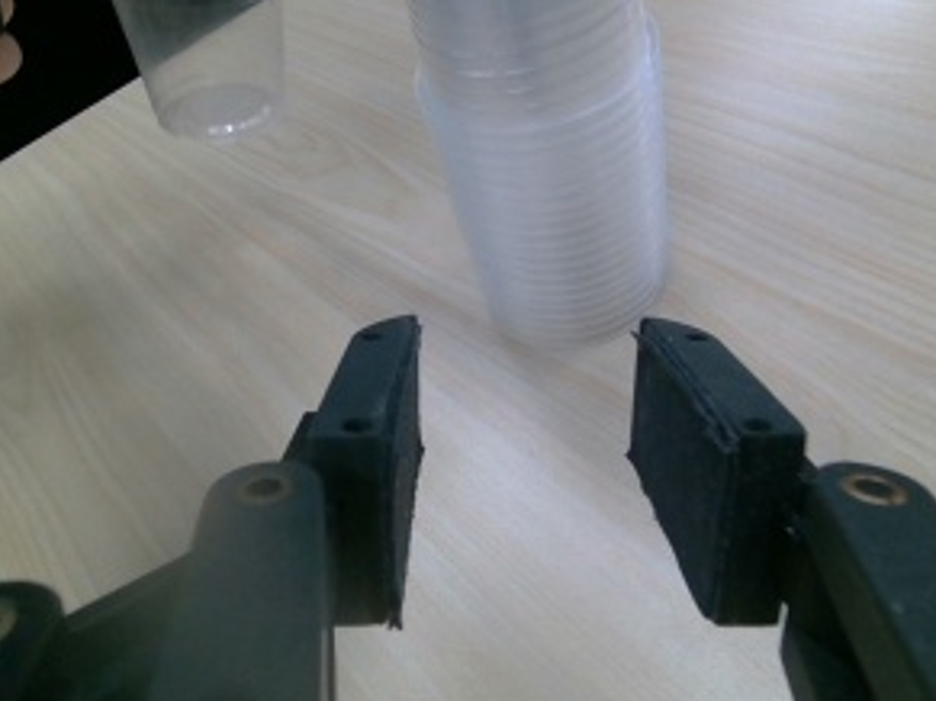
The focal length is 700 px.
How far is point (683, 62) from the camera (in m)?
0.34
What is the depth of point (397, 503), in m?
0.08
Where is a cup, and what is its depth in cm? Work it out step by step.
Location: (197, 14)
Edge pixels: (130, 43), (281, 43)
Span in pixels = 281 - 130 = 151 px
Physical span ≈ 4.7 cm
Depth = focal length * physical span / span in pixels = 700 * 4.7 / 151 = 21.8 cm
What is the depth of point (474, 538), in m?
0.21
